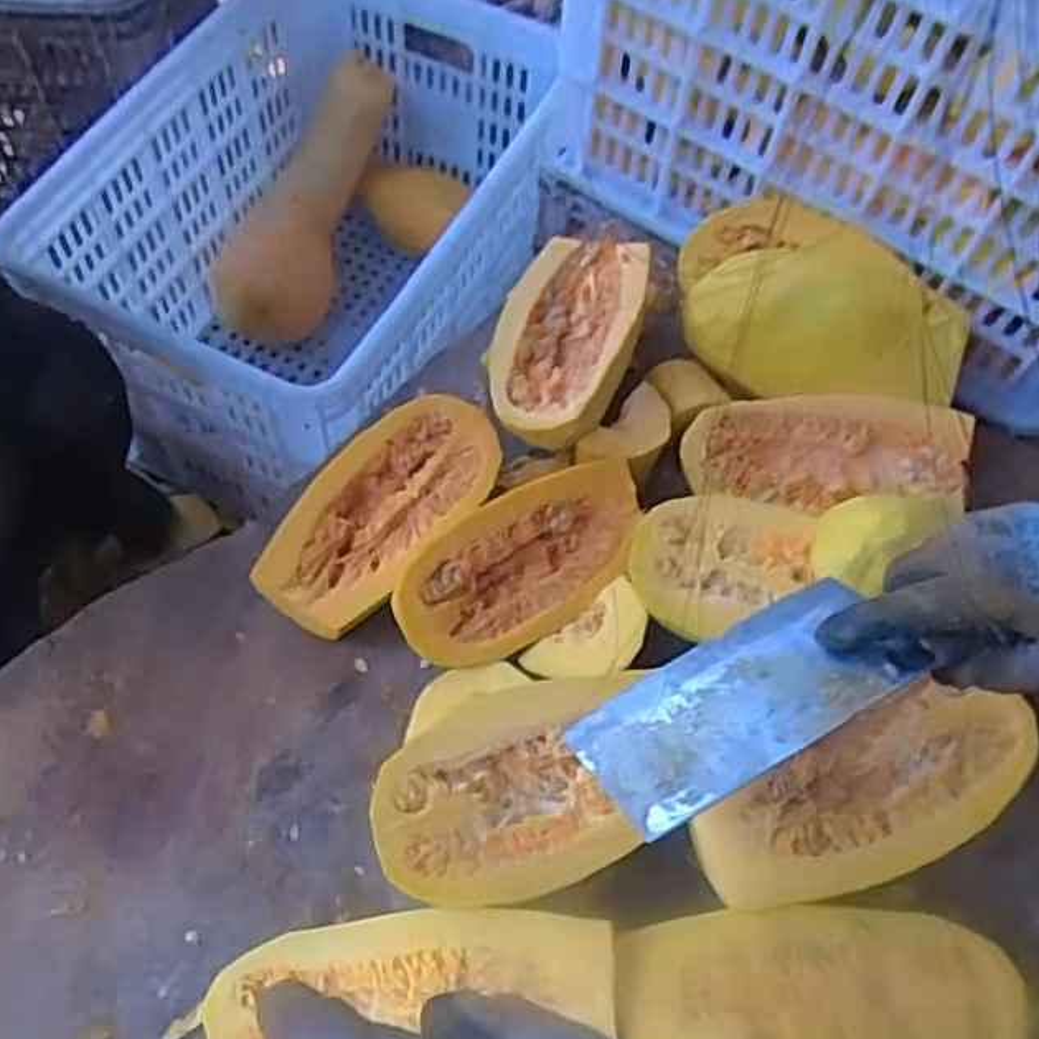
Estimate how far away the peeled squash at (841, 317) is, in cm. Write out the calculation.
Edges: (680, 314), (968, 325)
Real size ≈ 21.8 cm
Apparent size = √((968 − 680)² + (325 − 314)²) = 288 px
Focal length ≈ 920 px
Distance from the camera = focal length × real size ÷ apparent size = 920 × 21.8 ÷ 288 = 69.6 cm
